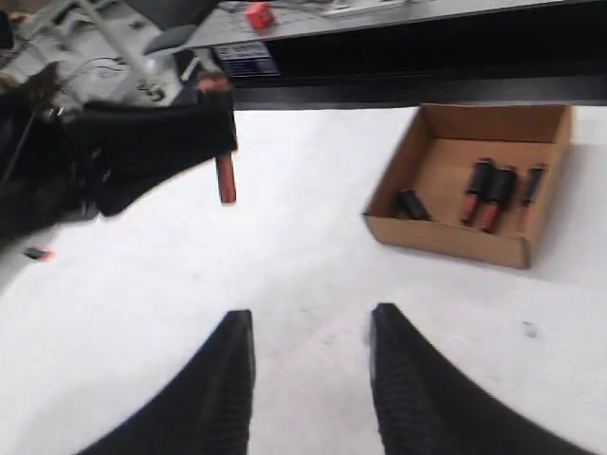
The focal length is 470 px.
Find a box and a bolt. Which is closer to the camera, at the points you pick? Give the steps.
Box: at (446, 242), depth ≈ 46.2 cm
Bolt: at (224, 178), depth ≈ 26.6 cm
Compare the depths: 26.6 < 46.2
Answer: bolt
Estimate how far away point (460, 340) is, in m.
0.422
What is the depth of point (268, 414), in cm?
46.3
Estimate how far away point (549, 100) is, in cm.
56.5
